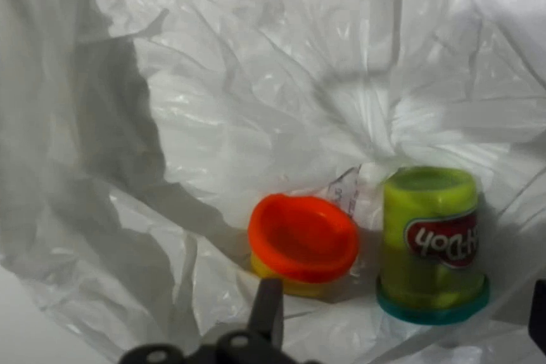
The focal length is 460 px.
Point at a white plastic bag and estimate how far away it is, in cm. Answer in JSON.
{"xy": [159, 110], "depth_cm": 22.0}
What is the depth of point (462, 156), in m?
0.20
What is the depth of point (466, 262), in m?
0.20
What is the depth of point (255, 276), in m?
0.21
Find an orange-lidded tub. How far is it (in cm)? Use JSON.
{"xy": [303, 236], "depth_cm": 21.8}
